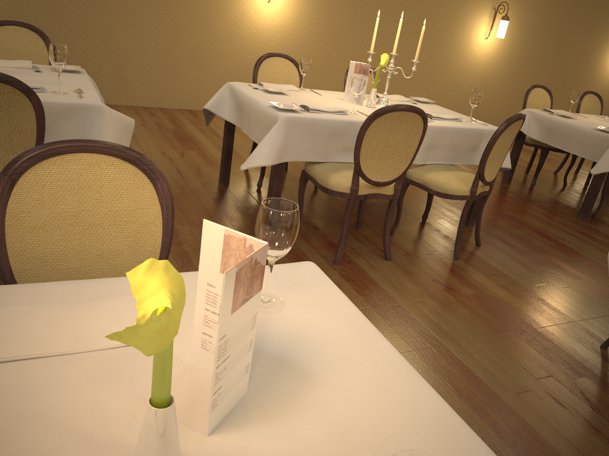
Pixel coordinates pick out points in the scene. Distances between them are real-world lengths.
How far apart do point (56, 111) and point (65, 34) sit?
3421 mm

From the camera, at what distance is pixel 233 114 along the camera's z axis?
142 inches

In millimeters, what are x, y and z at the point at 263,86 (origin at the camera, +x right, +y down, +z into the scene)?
(-281, -978, 3635)

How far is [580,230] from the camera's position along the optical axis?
436 centimetres

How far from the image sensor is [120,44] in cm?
554

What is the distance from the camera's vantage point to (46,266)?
51.7 inches

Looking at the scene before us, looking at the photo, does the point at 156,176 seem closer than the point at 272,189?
Yes

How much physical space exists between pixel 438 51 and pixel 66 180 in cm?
687

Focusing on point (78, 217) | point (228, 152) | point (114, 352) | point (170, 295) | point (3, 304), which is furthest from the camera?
point (228, 152)

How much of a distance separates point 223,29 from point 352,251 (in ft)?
12.4

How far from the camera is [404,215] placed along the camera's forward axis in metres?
4.01

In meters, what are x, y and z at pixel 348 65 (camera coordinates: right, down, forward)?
(0.56, -2.10, 6.78)

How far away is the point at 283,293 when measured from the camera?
1.18 m

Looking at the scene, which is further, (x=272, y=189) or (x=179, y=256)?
(x=272, y=189)

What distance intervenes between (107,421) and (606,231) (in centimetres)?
462

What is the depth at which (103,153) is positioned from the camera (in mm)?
1334

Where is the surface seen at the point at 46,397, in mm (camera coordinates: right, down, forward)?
(-386, 254, 788)

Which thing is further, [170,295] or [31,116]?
[31,116]

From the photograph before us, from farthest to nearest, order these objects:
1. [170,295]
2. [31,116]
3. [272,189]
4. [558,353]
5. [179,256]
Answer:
[272,189], [179,256], [558,353], [31,116], [170,295]

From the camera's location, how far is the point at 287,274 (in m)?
1.26

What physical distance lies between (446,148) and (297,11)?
138 inches

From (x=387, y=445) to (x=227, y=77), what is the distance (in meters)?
5.85

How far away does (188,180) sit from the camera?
395 centimetres
